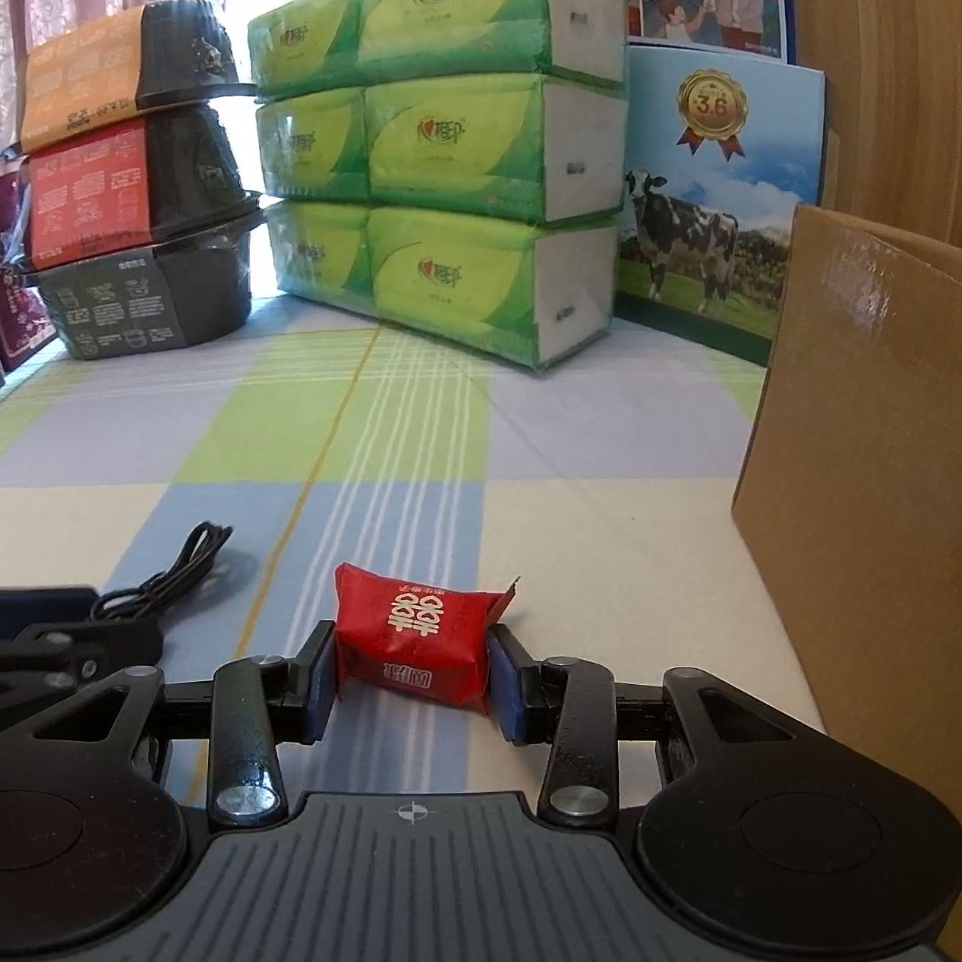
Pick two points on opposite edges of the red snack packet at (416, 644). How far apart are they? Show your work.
Real size ≈ 2.7 cm
Opposite edges: (410, 693), (424, 585)
Apparent size = √((424 - 410)² + (693 - 585)²) = 109 px
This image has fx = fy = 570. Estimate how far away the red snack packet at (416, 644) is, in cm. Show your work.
Depth = focal length × real size / apparent size = 570 × 2.7 / 109 = 14.1 cm
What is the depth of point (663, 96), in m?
0.26
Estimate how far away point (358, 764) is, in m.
0.14
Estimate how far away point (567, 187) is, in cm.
25.3
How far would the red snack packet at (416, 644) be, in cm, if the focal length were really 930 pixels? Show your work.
Depth = focal length × real size / apparent size = 930 × 2.7 / 109 = 23.0 cm
